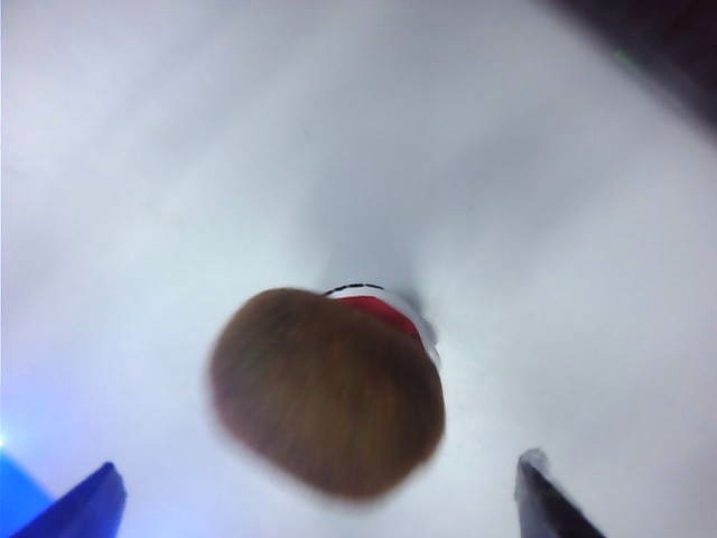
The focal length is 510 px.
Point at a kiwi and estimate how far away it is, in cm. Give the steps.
Location: (326, 392)
Opposite edges: (220, 335), (433, 451)
Span in the image = sqrt((433 - 220)^2 + (451 - 335)^2) = 243 px
Physical span: about 6.8 cm
Distance from the camera = focal length * physical span / span in the image = 510 * 6.8 / 243 = 14.3 cm
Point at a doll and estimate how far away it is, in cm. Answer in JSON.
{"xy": [387, 308], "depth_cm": 19.5}
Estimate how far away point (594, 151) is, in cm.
21.5
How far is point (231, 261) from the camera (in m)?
0.237
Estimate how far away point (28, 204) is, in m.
0.242
